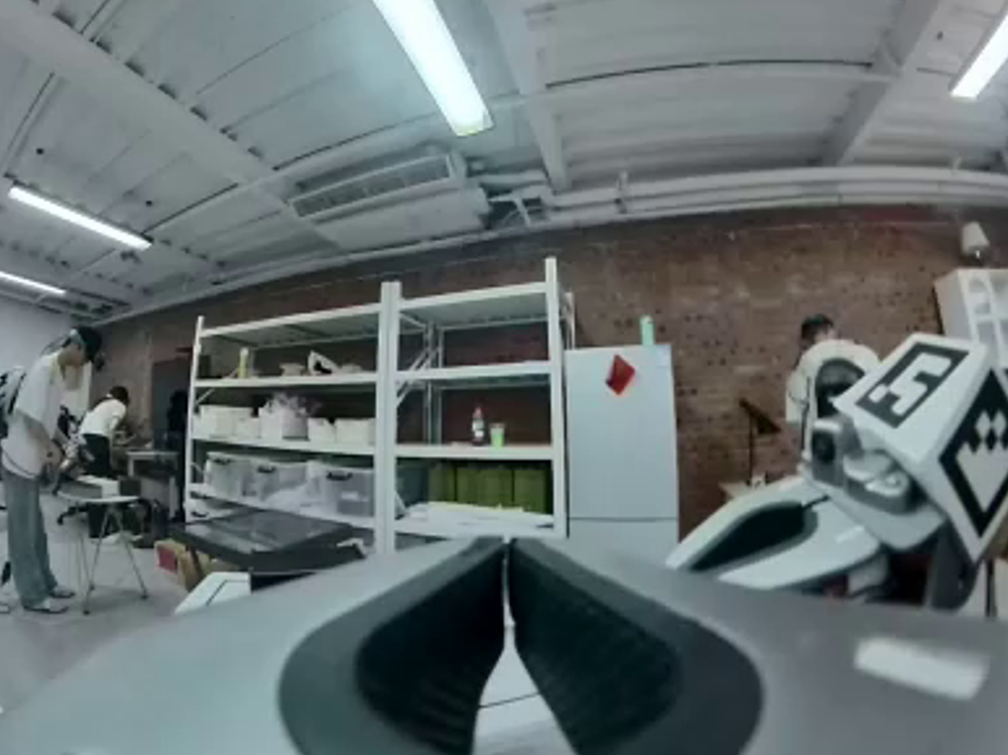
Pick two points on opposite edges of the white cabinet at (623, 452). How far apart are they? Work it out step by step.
True span ≈ 53.0 cm
Endpoints: (569, 453), (678, 451)
Span in pixels = √((678 - 569)² + (453 - 451)²) = 109 px
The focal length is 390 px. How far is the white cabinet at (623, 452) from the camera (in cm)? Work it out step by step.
Distance = focal length × true span / span in pixels = 390 × 53.0 / 109 = 189.6 cm
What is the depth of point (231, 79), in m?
1.675
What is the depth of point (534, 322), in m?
2.703
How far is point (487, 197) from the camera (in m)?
2.545
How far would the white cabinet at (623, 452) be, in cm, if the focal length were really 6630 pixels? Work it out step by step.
Distance = focal length × true span / span in pixels = 6630 × 53.0 / 109 = 3223.8 cm
